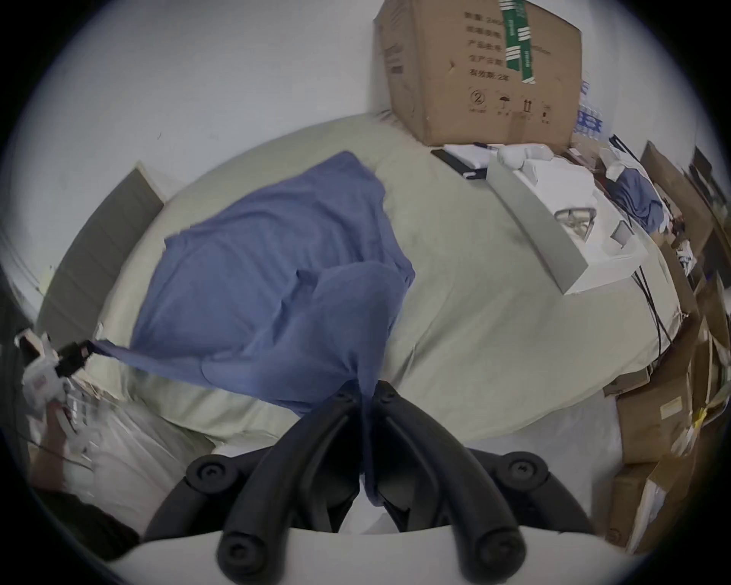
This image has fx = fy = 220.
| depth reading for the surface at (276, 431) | 7 inches |
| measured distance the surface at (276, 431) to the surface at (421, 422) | 8 inches |
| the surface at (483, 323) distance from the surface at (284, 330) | 9 inches |
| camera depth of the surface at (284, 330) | 9 inches |
